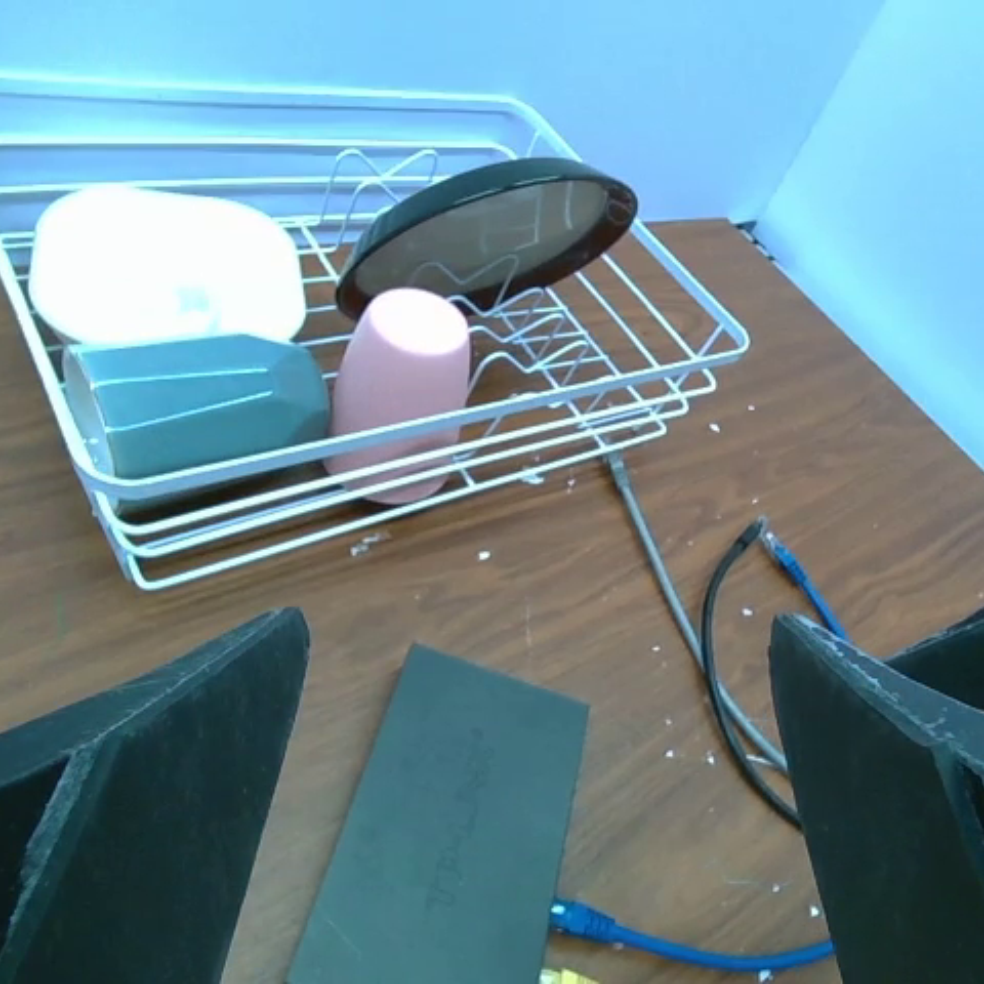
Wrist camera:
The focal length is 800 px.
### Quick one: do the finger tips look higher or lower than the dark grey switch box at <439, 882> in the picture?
higher

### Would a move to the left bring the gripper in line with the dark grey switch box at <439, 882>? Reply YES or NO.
YES

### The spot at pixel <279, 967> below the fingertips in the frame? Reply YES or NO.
YES

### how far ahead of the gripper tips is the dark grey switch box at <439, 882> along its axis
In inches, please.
roughly 1.0 in

